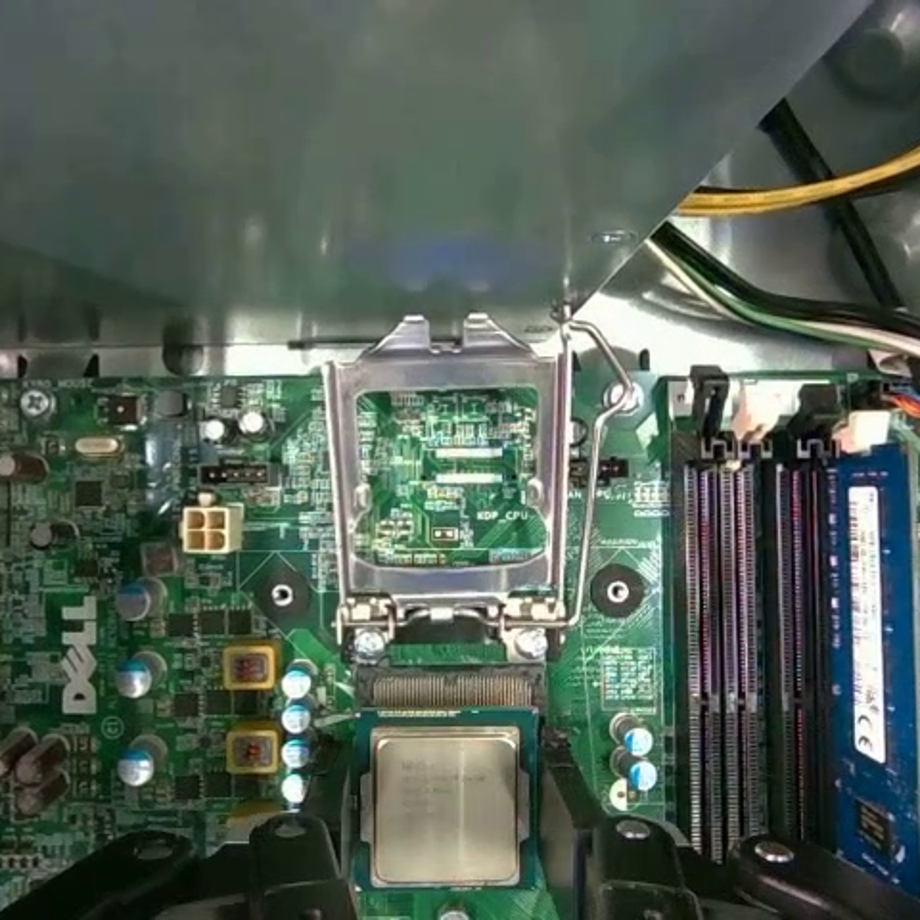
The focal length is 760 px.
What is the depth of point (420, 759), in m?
0.150
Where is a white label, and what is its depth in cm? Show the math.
Pixel: (865, 497)
Edge pixels: (864, 487), (870, 757)
Span in the image = sqrt((870 - 864)^2 + (757 - 487)^2) = 270 px
Real span ≈ 5.3 cm
Distance = focal length * real span / span in the image = 760 * 5.3 / 270 = 14.9 cm
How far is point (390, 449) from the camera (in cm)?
17.2
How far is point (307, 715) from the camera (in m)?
0.163
